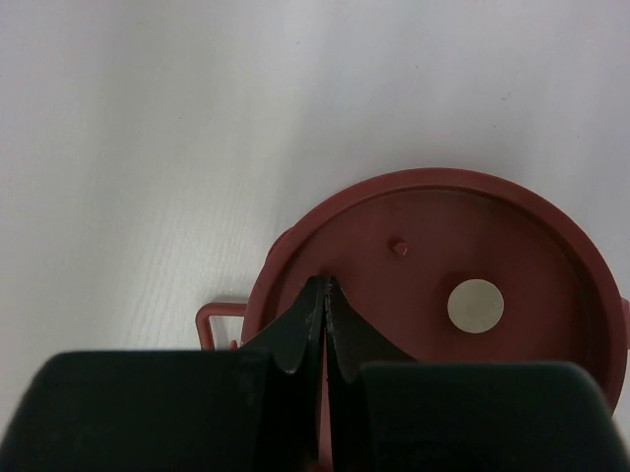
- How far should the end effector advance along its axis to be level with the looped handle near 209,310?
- roughly 0.024 m
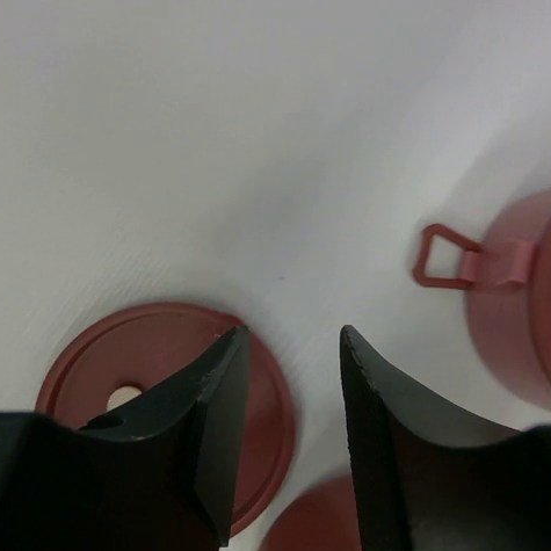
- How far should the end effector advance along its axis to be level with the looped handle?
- roughly 0.096 m
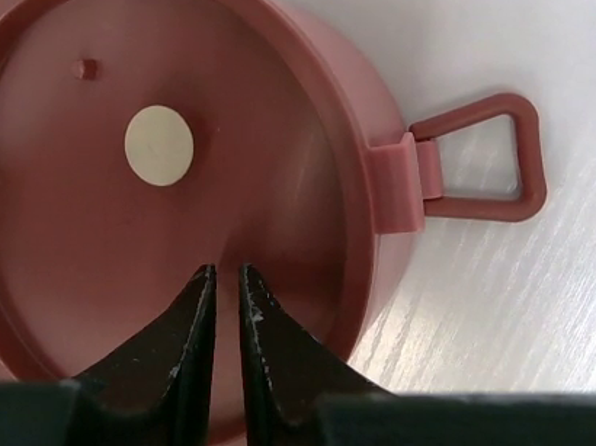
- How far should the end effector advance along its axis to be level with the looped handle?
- roughly 0.050 m
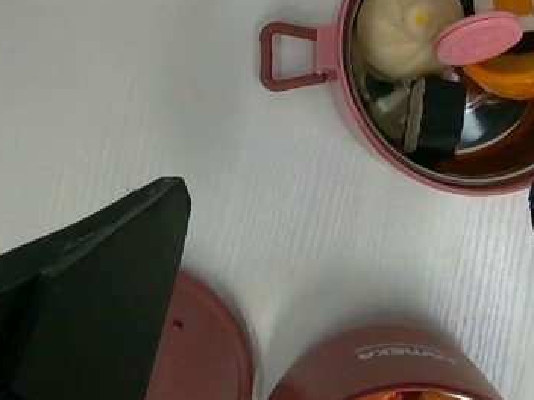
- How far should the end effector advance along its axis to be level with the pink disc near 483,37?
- roughly 0.137 m
